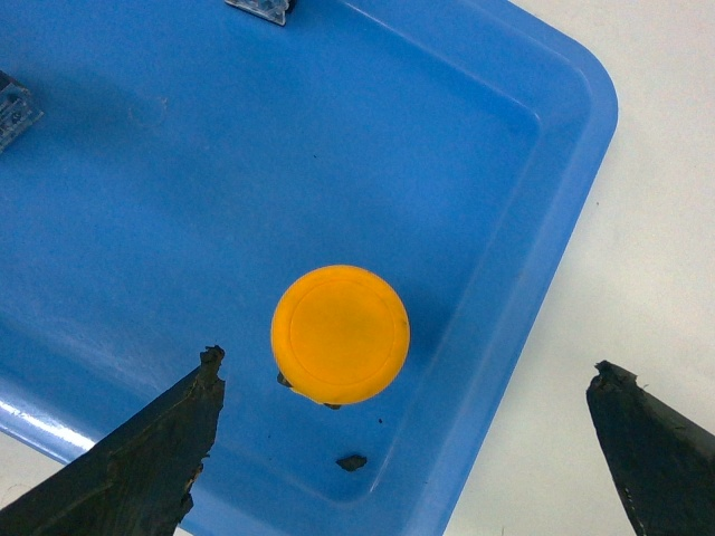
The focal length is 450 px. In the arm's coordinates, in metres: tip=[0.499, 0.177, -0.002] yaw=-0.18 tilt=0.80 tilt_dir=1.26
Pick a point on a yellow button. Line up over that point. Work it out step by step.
Yellow button: at (340, 333)
Spot straight below the gripper: (389, 381)
Gap right in the picture ≈ -0.014 m
Gap up in the picture ≈ 0.013 m
Picture right, in the arm's axes = (cos(yaw), sin(yaw)) = (cos(-0.18), sin(-0.18)) = (0.984, -0.179)
Picture up, in the arm's axes = (-sin(yaw), cos(yaw)) = (0.179, 0.984)
Move = gap right × picture right + gap up × picture up = -0.014 × (0.984, -0.179) + 0.013 × (0.179, 0.984) = (-0.011, 0.015) m
Target = tip + move = (0.499, 0.177) + (-0.011, 0.015) = (0.488, 0.192) m
Distance to move = √((-0.011)² + 0.015²) = 0.019 m
Already lined up (within 0.02 m)? 0.019 < 0.02, so yes
